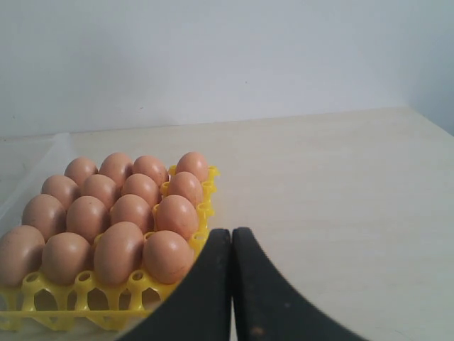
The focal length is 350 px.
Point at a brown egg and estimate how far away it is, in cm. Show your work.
Location: (23, 244)
Opposite edges: (22, 225), (22, 280)
Span in the image = 280 - 225 = 55 px
Actual span: about 5.3 cm
Distance = focal length * actual span / span in the image = 350 * 5.3 / 55 = 33.7 cm
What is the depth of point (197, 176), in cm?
43.7
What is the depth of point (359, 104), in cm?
71.9
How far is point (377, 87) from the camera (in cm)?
70.2
